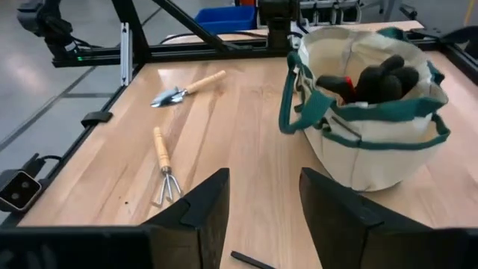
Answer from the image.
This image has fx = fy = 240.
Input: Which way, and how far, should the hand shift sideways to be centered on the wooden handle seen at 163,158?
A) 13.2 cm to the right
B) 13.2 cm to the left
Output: B)
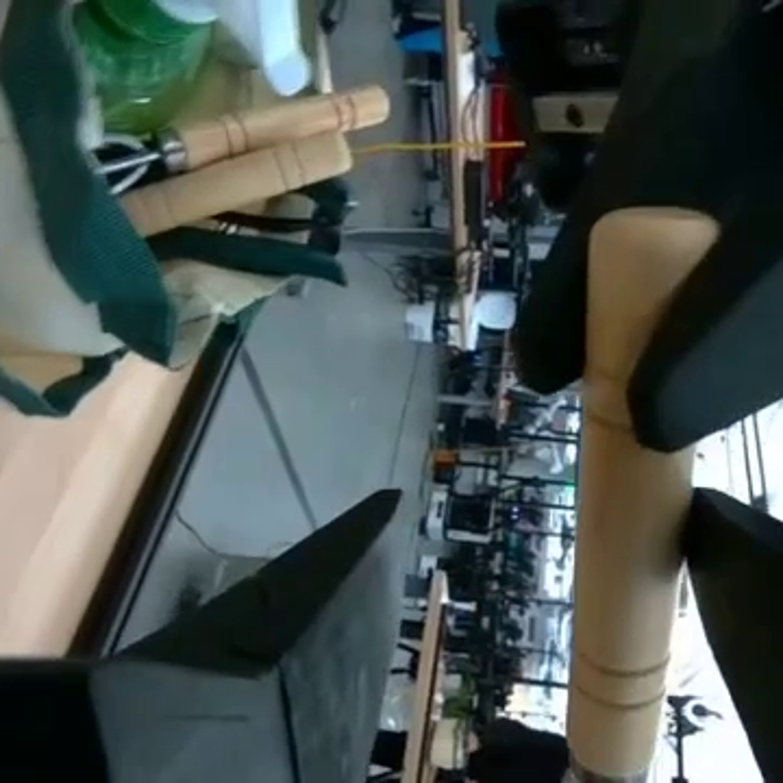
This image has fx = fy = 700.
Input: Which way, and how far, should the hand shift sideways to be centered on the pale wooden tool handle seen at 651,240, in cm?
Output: 1.1 cm to the right
